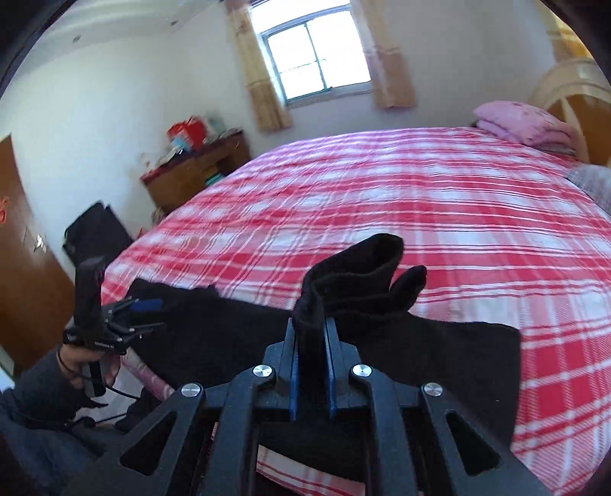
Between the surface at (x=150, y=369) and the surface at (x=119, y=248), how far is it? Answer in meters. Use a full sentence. The surface at (x=119, y=248) and the surface at (x=150, y=369) sit about 1.946 m from each other.
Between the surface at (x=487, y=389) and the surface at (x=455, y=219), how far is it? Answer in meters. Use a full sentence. The surface at (x=455, y=219) and the surface at (x=487, y=389) sit about 0.309 m from each other.
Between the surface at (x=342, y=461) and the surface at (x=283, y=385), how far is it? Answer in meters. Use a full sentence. The surface at (x=283, y=385) and the surface at (x=342, y=461) sit about 0.144 m from each other.
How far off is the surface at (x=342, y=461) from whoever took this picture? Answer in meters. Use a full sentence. Measured from the camera, the surface at (x=342, y=461) is 0.141 m away.
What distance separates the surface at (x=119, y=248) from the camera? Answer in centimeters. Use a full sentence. From where the picture was taken, the surface at (x=119, y=248) is about 158.3 cm away.
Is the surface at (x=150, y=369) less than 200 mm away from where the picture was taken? no
